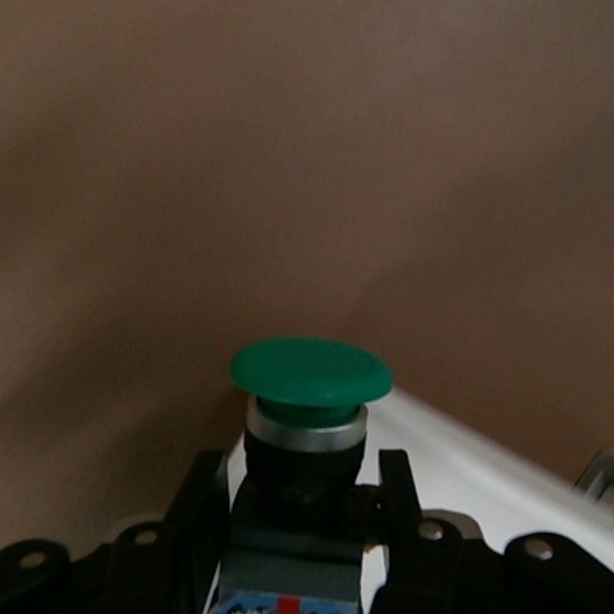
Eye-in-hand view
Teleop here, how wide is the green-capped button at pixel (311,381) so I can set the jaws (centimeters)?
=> About 3.8 centimeters, judging by the image.
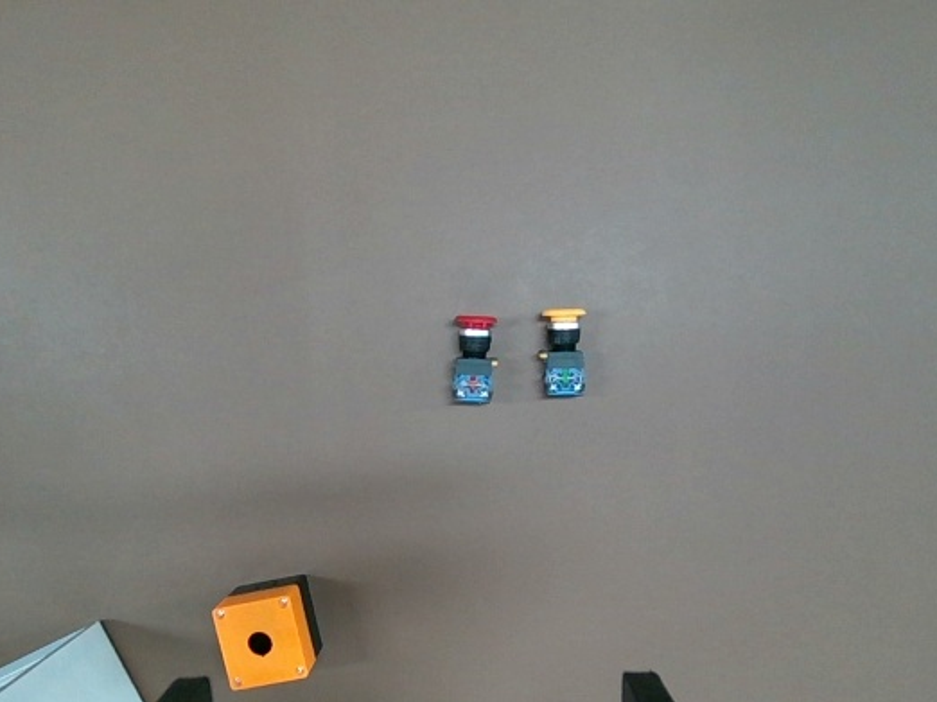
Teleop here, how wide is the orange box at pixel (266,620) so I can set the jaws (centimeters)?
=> About 8.6 centimeters, judging by the image.
